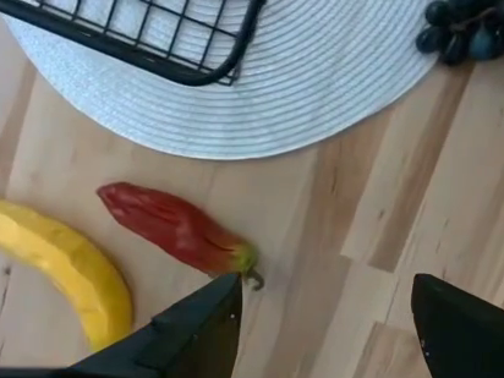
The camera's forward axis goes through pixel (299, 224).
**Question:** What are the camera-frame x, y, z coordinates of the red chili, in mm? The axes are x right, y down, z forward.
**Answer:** (-110, -10, 288)

